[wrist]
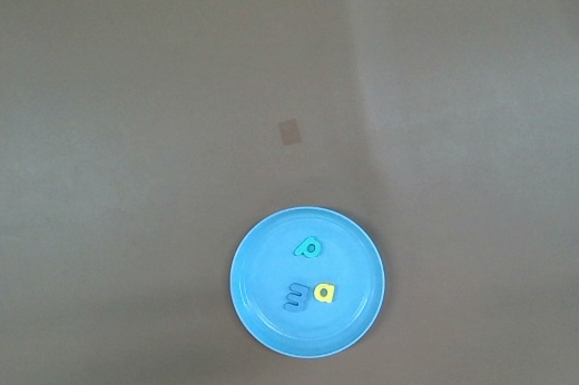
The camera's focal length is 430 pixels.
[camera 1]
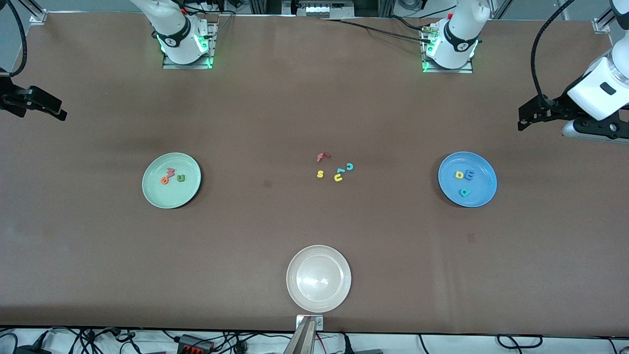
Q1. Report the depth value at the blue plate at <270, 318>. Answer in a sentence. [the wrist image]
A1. The camera is 573 mm from the blue plate at <270, 318>.

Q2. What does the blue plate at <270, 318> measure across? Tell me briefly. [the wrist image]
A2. Around 200 mm, I'd say.

